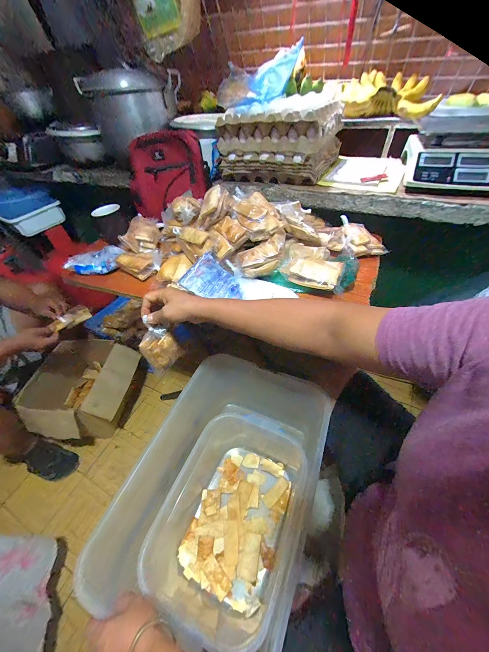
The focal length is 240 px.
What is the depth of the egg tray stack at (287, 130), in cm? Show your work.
Opposite edges: (215, 126), (343, 126)
Real size ≈ 37.6 cm
Apparent size = 343 - 215 = 128 px
Depth = focal length · real size / apparent size = 240 · 37.6 / 128 = 70.5 cm
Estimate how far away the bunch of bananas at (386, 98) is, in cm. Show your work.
Opposite edges: (341, 92), (443, 96)
Real size ≈ 30.1 cm
Apparent size = √((443 - 341)² + (96 - 92)²) = 102 px
Depth = focal length · real size / apparent size = 240 · 30.1 / 102 = 70.8 cm
